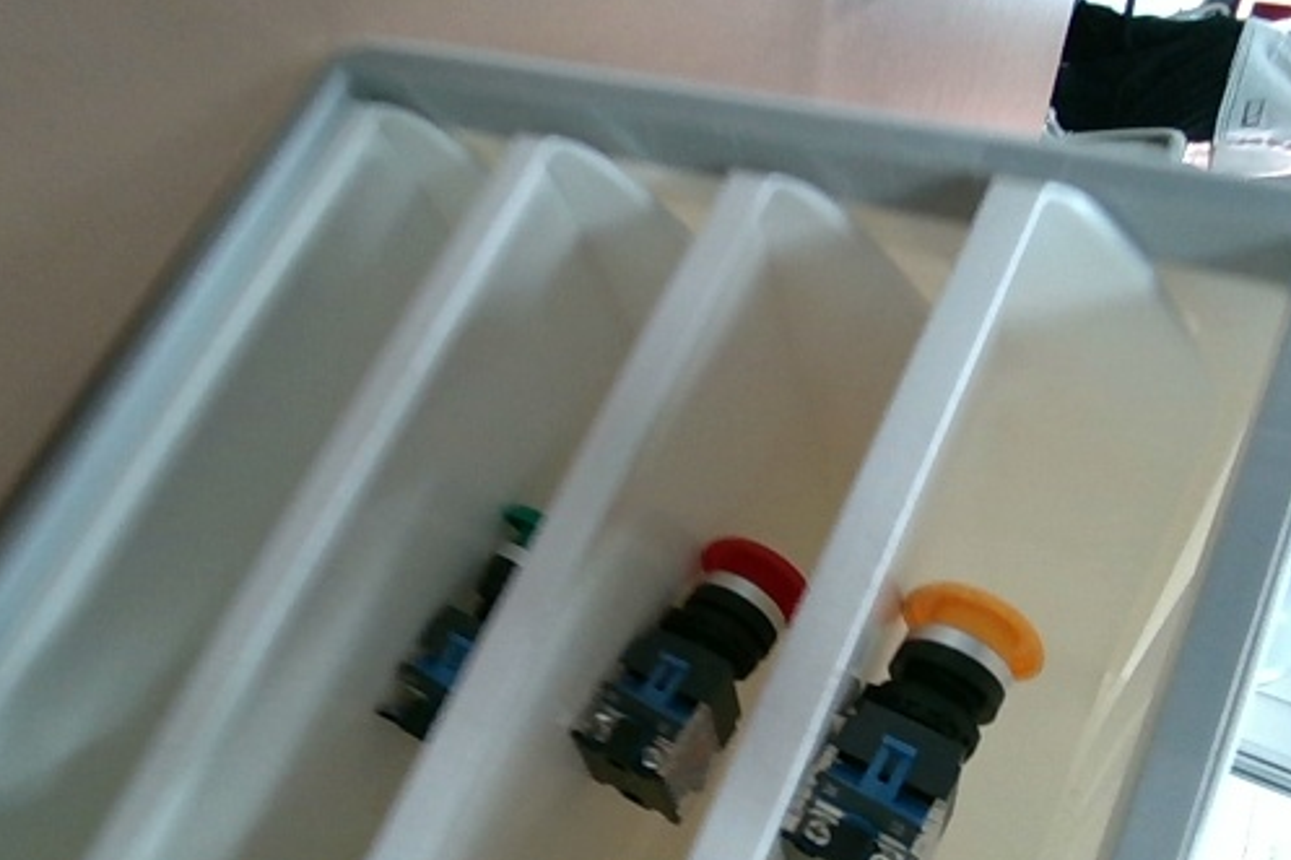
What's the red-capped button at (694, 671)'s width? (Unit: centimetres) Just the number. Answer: 2.8
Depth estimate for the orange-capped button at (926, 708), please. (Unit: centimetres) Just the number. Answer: 21.1
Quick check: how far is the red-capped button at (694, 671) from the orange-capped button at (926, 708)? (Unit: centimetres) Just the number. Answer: 5.2
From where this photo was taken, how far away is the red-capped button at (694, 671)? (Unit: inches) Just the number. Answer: 9.1
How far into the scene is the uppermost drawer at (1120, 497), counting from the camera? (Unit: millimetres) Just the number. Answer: 259
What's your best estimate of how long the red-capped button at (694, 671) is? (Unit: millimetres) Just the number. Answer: 69
